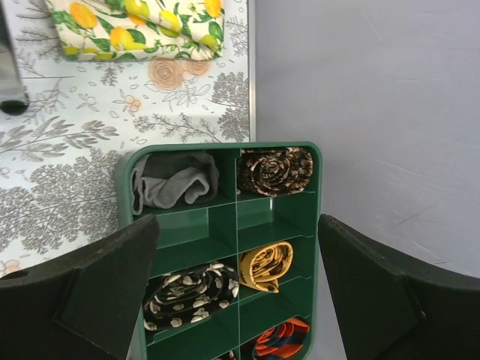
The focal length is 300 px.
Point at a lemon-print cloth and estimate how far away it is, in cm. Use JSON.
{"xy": [97, 29], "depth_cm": 25.9}
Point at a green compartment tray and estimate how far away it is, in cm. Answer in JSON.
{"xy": [226, 226], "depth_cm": 34.3}
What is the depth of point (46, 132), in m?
0.269
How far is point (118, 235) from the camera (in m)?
0.110
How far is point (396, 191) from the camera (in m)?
0.291
